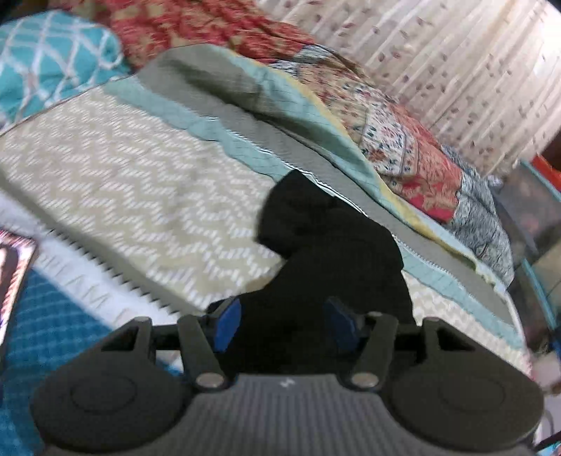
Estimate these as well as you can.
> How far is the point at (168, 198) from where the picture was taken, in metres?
Roughly 0.278 m
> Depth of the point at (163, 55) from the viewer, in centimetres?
Roughly 44.5 cm
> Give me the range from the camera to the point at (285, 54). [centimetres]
Roughly 67.6 cm
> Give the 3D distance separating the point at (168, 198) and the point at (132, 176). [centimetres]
Roughly 5.9 cm
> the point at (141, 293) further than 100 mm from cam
Yes
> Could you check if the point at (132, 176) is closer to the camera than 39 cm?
Yes
